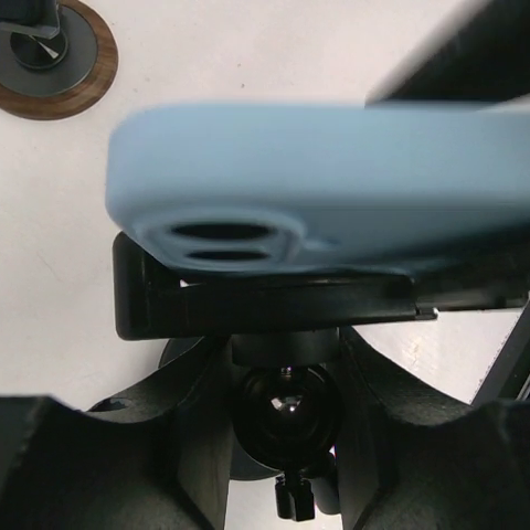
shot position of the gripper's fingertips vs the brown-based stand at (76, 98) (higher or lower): lower
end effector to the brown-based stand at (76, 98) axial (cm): 18.7
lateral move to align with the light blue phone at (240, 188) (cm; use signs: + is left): +0.4
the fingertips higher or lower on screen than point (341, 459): higher
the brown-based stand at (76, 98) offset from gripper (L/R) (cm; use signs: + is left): +13.9
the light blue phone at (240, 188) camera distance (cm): 4.8
